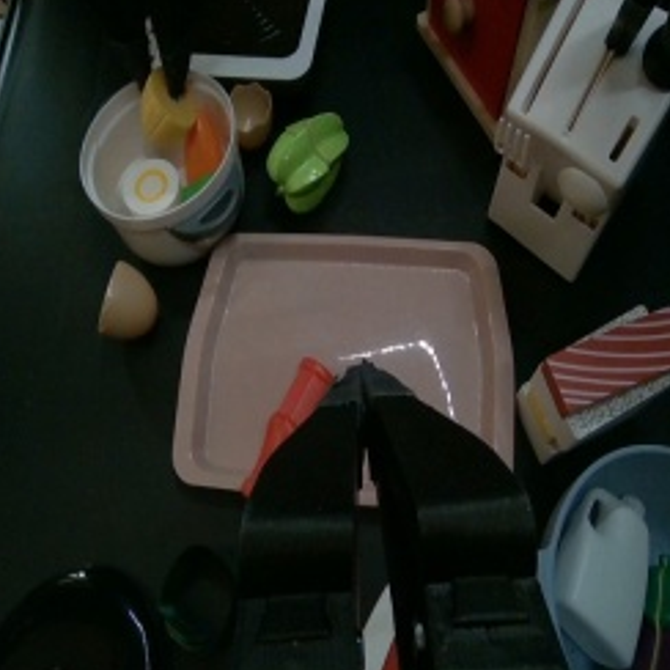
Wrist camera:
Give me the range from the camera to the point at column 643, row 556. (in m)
0.228
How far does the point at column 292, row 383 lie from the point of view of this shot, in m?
0.298
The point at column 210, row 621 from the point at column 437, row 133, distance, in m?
0.335
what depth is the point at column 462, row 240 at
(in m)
0.341
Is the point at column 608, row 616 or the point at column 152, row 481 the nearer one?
point at column 608, row 616
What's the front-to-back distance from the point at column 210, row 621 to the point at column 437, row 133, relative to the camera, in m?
0.108
